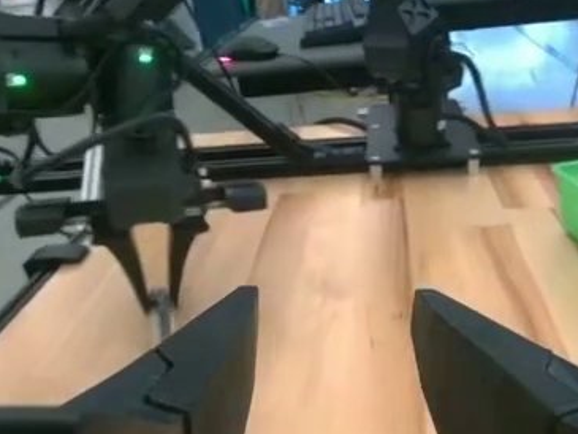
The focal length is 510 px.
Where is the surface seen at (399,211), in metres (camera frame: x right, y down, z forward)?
(0.110, -0.005, 0.509)

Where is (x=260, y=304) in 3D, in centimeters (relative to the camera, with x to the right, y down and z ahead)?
(-2.2, 6.9, 40.6)

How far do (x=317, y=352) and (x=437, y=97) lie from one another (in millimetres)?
334

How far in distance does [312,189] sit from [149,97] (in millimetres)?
265

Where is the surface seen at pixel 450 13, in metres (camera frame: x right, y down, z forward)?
(0.280, -0.352, 0.883)

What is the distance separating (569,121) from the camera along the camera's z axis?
2.094ft

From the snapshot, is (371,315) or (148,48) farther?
(371,315)

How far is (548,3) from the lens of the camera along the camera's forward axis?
2.820 feet

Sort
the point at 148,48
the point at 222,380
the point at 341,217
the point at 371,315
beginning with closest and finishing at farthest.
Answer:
the point at 222,380 < the point at 148,48 < the point at 371,315 < the point at 341,217

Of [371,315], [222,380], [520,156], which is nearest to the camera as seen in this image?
[222,380]

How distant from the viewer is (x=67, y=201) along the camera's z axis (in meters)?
0.362

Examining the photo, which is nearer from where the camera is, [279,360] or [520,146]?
[279,360]

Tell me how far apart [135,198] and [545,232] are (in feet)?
1.123

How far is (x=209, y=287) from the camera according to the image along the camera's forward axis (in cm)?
43.7

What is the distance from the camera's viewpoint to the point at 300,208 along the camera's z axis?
54.4 cm

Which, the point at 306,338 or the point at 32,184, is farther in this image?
the point at 32,184

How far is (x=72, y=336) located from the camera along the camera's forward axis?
401 mm

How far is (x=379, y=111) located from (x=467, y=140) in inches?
6.05

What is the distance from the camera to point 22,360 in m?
0.383

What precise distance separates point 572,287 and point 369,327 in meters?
0.155

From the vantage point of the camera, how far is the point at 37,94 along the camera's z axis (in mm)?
314

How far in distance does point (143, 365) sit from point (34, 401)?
0.330 m

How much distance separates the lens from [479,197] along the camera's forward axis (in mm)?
514
